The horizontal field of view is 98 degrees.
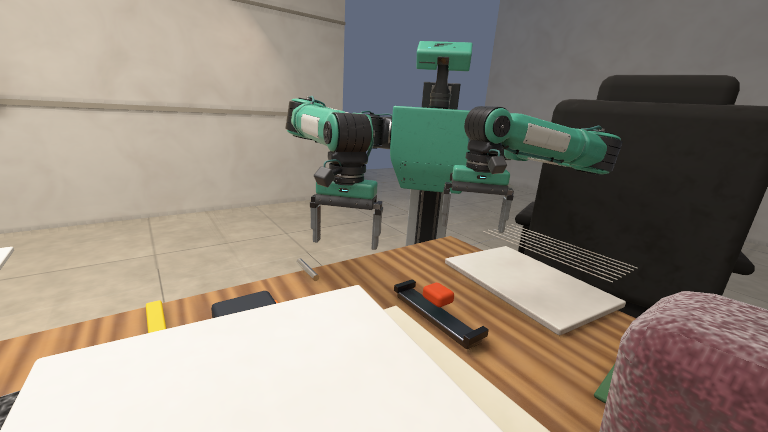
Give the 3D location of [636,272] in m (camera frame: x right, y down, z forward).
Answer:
(0.833, 0.186, 1.115)

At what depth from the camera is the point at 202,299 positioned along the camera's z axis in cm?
68.3

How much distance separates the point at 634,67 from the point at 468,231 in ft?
10.621

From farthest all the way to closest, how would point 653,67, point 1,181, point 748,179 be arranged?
point 653,67, point 1,181, point 748,179

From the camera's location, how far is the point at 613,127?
1065mm

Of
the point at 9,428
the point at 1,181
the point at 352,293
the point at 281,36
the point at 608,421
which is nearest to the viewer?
the point at 9,428

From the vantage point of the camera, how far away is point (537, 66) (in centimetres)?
533.8

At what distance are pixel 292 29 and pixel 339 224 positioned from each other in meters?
2.110

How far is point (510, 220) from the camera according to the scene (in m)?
3.926

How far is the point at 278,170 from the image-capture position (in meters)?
3.885

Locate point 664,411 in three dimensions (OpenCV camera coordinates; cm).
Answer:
(19.2, 13.4, 23.2)

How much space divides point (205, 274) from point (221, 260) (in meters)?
0.222

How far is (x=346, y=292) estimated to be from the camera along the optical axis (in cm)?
40.7

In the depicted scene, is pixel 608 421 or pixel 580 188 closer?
pixel 608 421

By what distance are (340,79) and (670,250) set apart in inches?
145.87

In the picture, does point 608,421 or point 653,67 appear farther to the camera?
point 653,67

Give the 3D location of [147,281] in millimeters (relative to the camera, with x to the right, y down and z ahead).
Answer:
(-1515, 420, 2164)

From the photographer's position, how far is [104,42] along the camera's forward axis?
274.7 centimetres

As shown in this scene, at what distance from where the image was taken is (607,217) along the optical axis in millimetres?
1127

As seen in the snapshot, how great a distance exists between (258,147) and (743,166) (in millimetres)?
3677

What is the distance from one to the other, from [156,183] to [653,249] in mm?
3743

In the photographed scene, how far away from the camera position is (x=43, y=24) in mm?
2529

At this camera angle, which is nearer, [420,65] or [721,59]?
[420,65]
